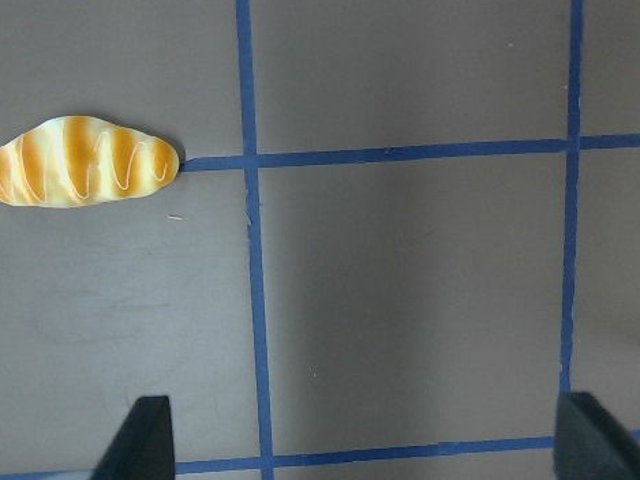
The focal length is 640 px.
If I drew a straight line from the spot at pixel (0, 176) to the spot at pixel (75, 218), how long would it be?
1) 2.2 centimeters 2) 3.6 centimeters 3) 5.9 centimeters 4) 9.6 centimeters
3)
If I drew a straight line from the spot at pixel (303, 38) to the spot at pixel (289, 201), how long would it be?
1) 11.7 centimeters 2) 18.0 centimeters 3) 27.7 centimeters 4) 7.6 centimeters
1)
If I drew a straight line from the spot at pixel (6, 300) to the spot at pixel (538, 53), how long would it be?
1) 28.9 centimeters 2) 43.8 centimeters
2)
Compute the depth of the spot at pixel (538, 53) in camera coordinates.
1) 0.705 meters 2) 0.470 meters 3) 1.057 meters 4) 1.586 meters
2)
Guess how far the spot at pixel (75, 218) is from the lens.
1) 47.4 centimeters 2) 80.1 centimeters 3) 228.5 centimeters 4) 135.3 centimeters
1)
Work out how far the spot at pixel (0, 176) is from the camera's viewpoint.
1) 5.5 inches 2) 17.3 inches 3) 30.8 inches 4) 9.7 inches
2)
